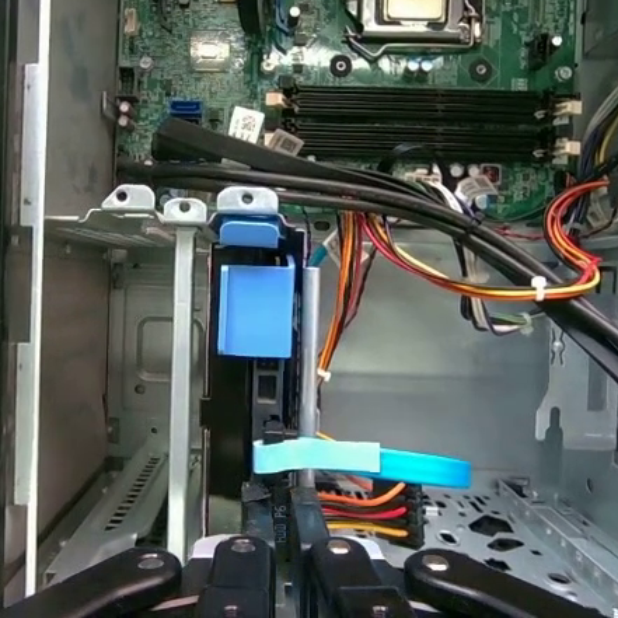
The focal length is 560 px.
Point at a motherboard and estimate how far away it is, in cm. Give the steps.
Pixel: (353, 51)
Opposite edges: (119, 82), (573, 82)
Size in the image = 573 - 119 = 454 px
Actual size ≈ 24.3 cm
Distance from the camera = focal length * actual size / size in the image = 560 * 24.3 / 454 = 30.0 cm
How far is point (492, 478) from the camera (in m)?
0.310
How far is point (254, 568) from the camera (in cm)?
10.4
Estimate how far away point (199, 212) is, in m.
0.158
